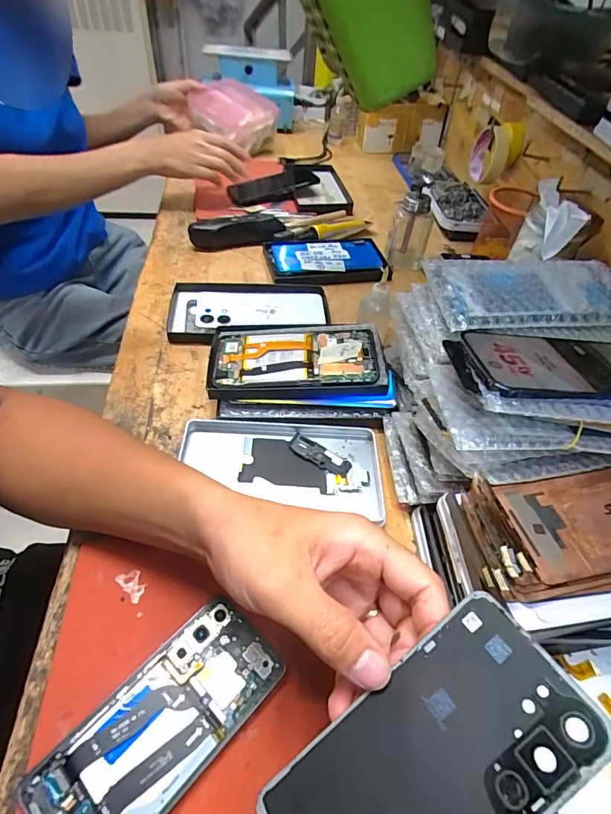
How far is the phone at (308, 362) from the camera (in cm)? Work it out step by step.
Edge pixels: (206, 369), (386, 363)
True size across the view ≈ 18.5 cm
Size in pixels = √((386 − 206)² + (369 − 363)²) = 180 px
Focal length ≈ 430 px
Distance = focal length × true size ÷ size in pixels = 430 × 18.5 ÷ 180 = 44.2 cm
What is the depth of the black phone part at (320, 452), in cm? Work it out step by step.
Edge pixels: (290, 440), (348, 473)
True size across the view ≈ 6.4 cm
Size in pixels = √((348 − 290)² + (473 − 440)²) = 67 px
Distance = focal length × true size ÷ size in pixels = 430 × 6.4 ÷ 67 = 41.1 cm
